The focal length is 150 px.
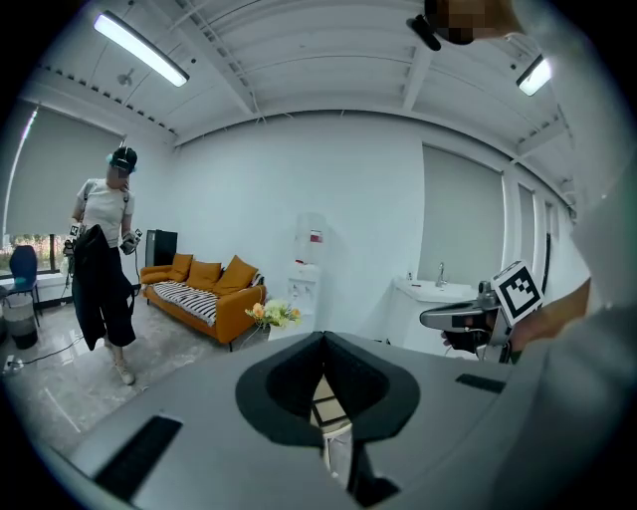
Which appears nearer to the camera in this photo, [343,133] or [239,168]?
[343,133]

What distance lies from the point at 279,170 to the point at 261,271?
3.938 ft

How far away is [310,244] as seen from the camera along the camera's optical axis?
1290mm

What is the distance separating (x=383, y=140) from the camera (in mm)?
1387

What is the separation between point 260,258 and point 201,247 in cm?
102.9

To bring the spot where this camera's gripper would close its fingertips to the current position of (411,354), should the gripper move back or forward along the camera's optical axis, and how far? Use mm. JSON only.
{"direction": "back", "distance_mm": 38}

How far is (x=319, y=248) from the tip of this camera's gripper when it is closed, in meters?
1.251

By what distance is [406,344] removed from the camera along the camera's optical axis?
100.2 centimetres

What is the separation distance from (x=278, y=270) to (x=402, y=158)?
186.7cm

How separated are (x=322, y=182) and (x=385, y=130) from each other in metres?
1.001

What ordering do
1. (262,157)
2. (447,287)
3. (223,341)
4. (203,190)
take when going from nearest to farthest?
(223,341) → (447,287) → (262,157) → (203,190)

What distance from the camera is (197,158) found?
1.790 meters

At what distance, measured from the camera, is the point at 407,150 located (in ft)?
4.436

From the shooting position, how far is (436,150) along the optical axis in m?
1.410

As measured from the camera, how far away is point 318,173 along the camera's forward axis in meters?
1.522

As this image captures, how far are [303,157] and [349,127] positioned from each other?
0.669 meters

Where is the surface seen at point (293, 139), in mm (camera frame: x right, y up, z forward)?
(-356, 1425, 1543)

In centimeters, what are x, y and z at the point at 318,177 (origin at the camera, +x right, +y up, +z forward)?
(-3.8, 86.2, 152.3)

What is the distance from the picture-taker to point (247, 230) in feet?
5.516

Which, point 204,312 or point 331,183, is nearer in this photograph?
point 204,312

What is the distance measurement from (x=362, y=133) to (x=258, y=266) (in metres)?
1.968

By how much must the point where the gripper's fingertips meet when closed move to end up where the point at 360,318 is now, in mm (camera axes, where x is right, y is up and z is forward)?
(405, -607, 1422)

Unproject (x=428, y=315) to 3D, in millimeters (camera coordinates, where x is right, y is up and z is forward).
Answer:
(176, -97, 211)

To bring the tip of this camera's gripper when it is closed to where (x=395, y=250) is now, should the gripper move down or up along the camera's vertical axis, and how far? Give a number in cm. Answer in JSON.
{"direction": "up", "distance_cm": 12.0}

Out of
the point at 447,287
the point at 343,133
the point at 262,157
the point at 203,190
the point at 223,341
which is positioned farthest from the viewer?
the point at 203,190

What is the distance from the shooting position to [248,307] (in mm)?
1342

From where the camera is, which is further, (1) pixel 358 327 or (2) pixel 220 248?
(2) pixel 220 248
